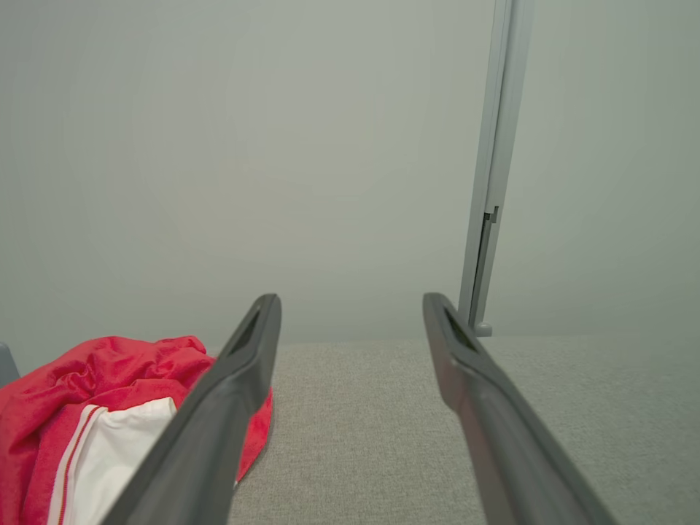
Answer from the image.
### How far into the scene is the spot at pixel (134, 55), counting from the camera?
Looks like 22.4 inches.

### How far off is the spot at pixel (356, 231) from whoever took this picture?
Looks like 27.2 inches.

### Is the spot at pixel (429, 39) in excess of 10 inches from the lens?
yes

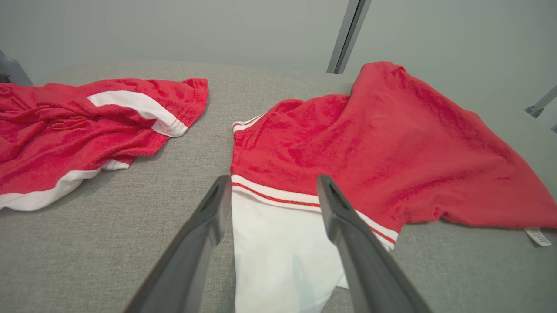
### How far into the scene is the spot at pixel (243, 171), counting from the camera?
Looks like 8.0 inches.

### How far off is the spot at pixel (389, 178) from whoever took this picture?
Looks like 9.3 inches.

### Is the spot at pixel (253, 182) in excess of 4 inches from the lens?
yes

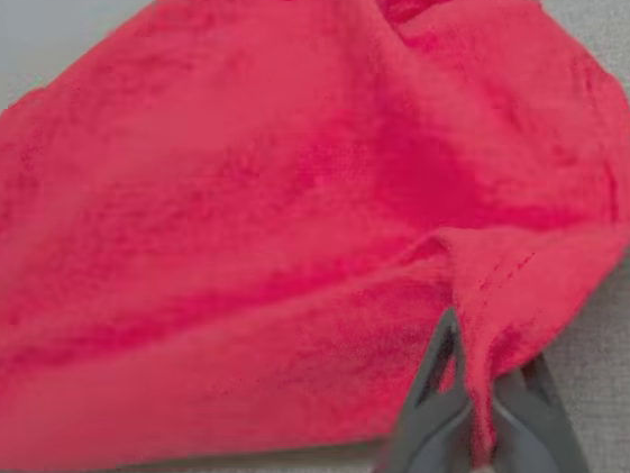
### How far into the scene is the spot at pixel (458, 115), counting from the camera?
Looks like 7.0 inches.

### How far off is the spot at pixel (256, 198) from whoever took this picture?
Looks like 8.8 inches.

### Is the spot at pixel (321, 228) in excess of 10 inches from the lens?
no

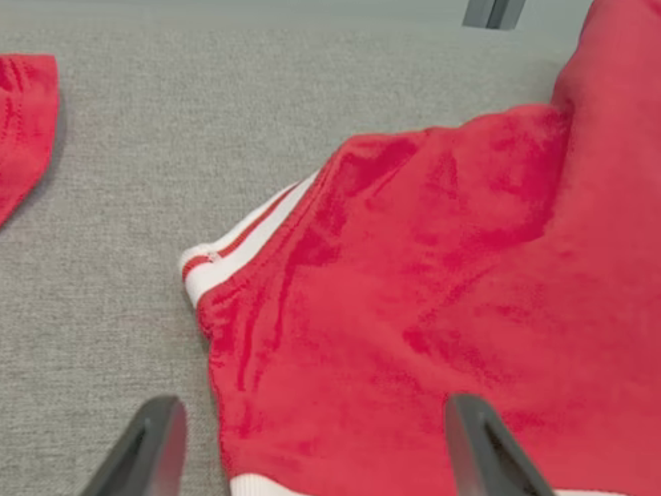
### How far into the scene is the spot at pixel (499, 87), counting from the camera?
Looks like 14.2 inches.

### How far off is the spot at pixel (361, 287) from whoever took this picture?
Looks like 8.5 inches.

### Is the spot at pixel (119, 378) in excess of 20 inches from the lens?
no

